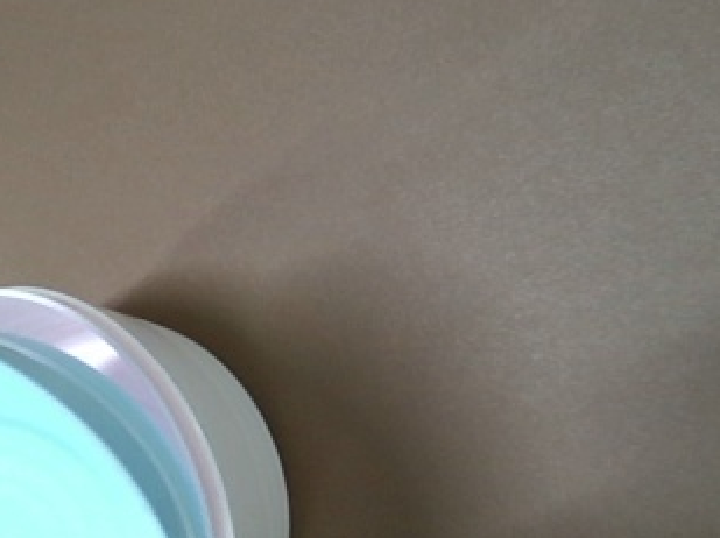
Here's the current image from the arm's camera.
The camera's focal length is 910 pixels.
Is the pink bowl at (122, 355) more than 8 cm from where the picture was taken?
a. Yes
b. No
Answer:
a
Is the spot at pixel (595, 164) more than 10 cm from where the picture was taken?
a. No
b. Yes
Answer:
b
Is the spot at pixel (478, 87) more than 47 cm from where the picture was taken?
a. Yes
b. No
Answer:
b
Is the white bowl at (236, 446) more than 10 cm from where the picture was taken?
a. Yes
b. No
Answer:
a
